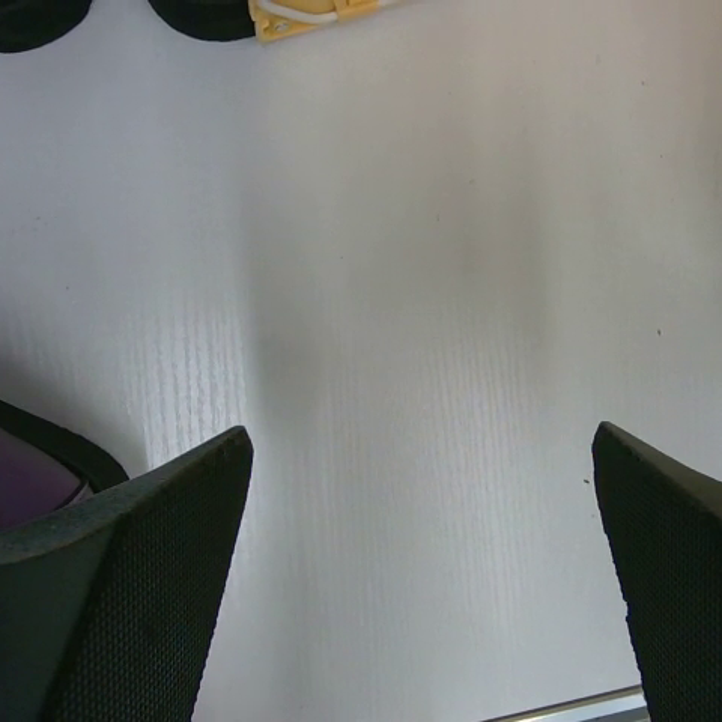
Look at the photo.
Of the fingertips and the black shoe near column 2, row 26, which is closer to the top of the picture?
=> The black shoe near column 2, row 26 is closer to the top edge than the fingertips.
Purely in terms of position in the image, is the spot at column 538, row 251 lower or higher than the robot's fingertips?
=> The spot at column 538, row 251 is higher in the image.
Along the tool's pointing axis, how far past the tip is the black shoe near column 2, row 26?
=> Around 17.8 centimetres to go.
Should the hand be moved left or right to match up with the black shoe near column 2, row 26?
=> Going by the photo, left.
